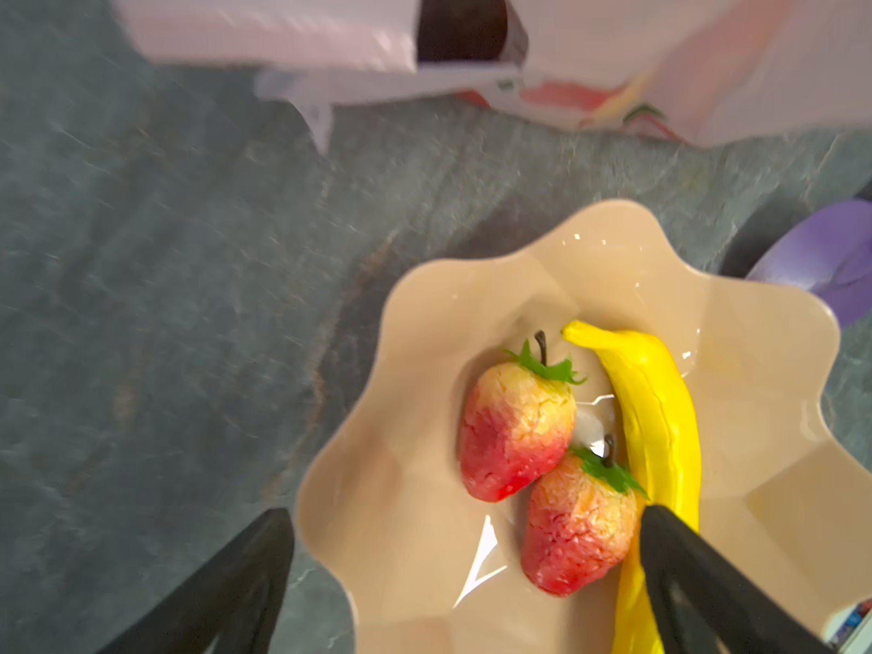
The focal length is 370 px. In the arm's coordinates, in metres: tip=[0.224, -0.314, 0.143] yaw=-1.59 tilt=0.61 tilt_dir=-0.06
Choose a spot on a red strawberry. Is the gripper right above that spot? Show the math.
Red strawberry: at (521, 407)
Going straight down, the gripper lands at: (448, 450)
Error right in the picture ≈ 0.033 m
Error up in the picture ≈ 0.025 m
Picture right, in the arm's axes = (cos(yaw), sin(yaw)) = (cos(-1.59), sin(-1.59)) = (-0.019, -1.000)
Picture up, in the arm's axes = (-sin(yaw), cos(yaw)) = (1.000, -0.019)
Move = error right × picture right + error up × picture up = 0.033 × (-0.019, -1.000) + 0.025 × (1.000, -0.019) = (0.024, -0.033) m
New position = tip + move = (0.224, -0.314) + (0.024, -0.033) = (0.248, -0.347) m
Distance to move = √(0.024² + (-0.033)²) = 0.041 m
Lined up (within 0.02 m)? 0.041 ≥ 0.02, so no
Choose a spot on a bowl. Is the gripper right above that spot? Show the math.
Bowl: at (419, 548)
Going straight down, the gripper lands at: (448, 450)
Error right in the picture ≈ -0.014 m
Error up in the picture ≈ -0.043 m
Picture right, in the arm's axes = (cos(yaw), sin(yaw)) = (cos(-1.59), sin(-1.59)) = (-0.019, -1.000)
Picture up, in the arm's axes = (-sin(yaw), cos(yaw)) = (1.000, -0.019)
Move = error right × picture right + error up × picture up = -0.014 × (-0.019, -1.000) + (-0.043) × (1.000, -0.019) = (-0.043, 0.015) m
New position = tip + move = (0.224, -0.314) + (-0.043, 0.015) = (0.181, -0.299) m
Distance to move = √((-0.043)² + 0.015²) = 0.046 m
Lined up (within 0.02 m)? 0.046 ≥ 0.02, so no
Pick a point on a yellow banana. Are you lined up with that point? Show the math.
Yellow banana: at (662, 446)
Going straight down, the gripper lands at: (448, 450)
Error right in the picture ≈ 0.093 m
Error up in the picture ≈ 0.009 m
Picture right, in the arm's axes = (cos(yaw), sin(yaw)) = (cos(-1.59), sin(-1.59)) = (-0.019, -1.000)
Picture up, in the arm's axes = (-sin(yaw), cos(yaw)) = (1.000, -0.019)
Move = error right × picture right + error up × picture up = 0.093 × (-0.019, -1.000) + 0.009 × (1.000, -0.019) = (0.007, -0.093) m
New position = tip + move = (0.224, -0.314) + (0.007, -0.093) = (0.231, -0.407) m
Distance to move = √(0.007² + (-0.093)²) = 0.093 m
Lined up (within 0.02 m)? 0.093 ≥ 0.02, so no
